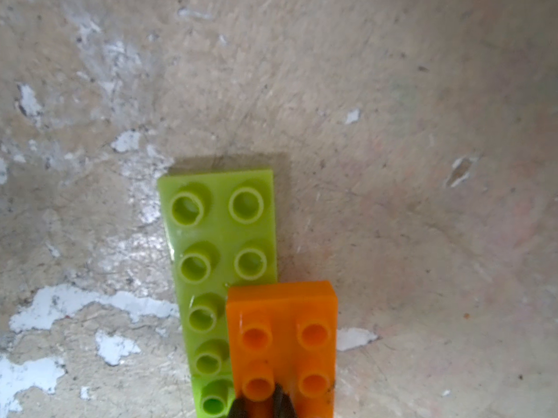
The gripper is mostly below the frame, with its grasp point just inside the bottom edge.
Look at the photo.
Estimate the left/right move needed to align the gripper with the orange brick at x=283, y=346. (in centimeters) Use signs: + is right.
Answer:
0.7
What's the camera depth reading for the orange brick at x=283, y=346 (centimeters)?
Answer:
8.6
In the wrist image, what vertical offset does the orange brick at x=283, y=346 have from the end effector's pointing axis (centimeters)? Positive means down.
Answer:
-2.4
